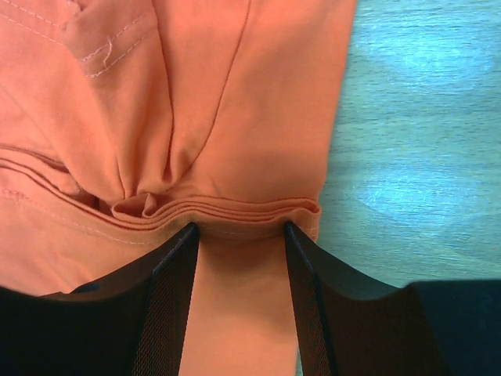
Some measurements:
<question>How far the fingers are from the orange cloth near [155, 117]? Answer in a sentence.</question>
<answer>Measured from the fingertips, the orange cloth near [155, 117] is 6.5 cm away.</answer>
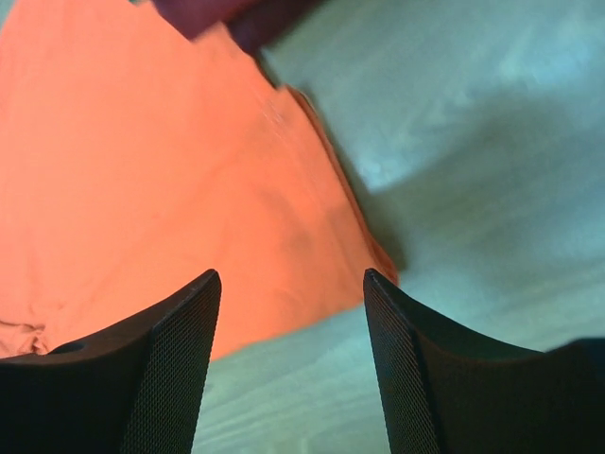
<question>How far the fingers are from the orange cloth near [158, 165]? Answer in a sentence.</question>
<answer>Measured from the fingertips, the orange cloth near [158, 165] is 16.0 cm away.</answer>
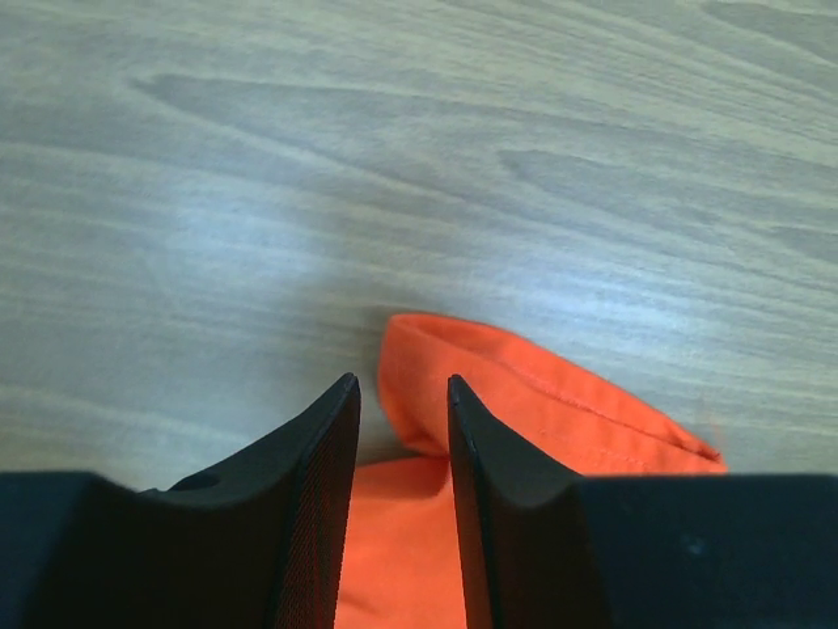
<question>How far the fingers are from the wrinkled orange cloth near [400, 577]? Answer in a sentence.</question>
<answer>Measured from the fingertips, the wrinkled orange cloth near [400, 577] is 9.7 cm away.</answer>
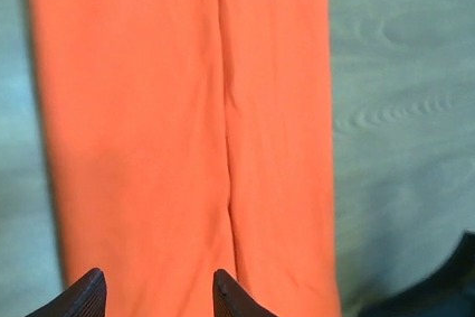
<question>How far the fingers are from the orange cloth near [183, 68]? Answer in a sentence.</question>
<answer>Measured from the fingertips, the orange cloth near [183, 68] is 15.6 cm away.</answer>
